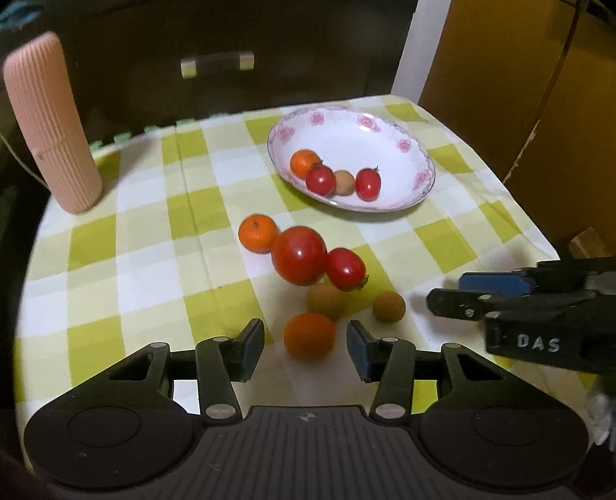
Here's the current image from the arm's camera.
the tan fruit at column 390, row 308 vs the orange fruit at column 308, row 332 closest: The orange fruit.
estimated width of the orange fruit at column 308, row 332: 3 centimetres.
width of the round cherry tomato at column 298, row 250: 4 centimetres.
the round cherry tomato at column 298, row 250 range from camera: 20 centimetres.
